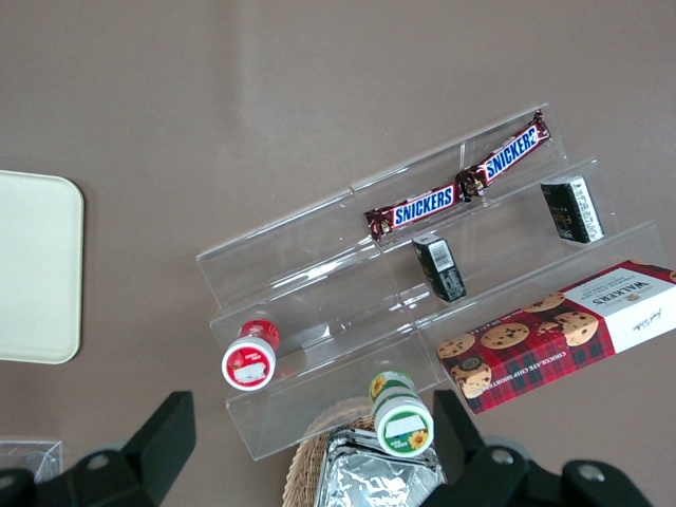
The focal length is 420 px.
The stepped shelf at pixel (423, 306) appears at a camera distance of sixty centimetres.
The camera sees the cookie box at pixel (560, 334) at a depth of thirty-eight centimetres.
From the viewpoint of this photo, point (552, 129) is fifty-eight centimetres away.
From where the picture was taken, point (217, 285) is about fifty-eight centimetres away.
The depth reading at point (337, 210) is fifty-eight centimetres.
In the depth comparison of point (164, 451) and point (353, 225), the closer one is point (164, 451).
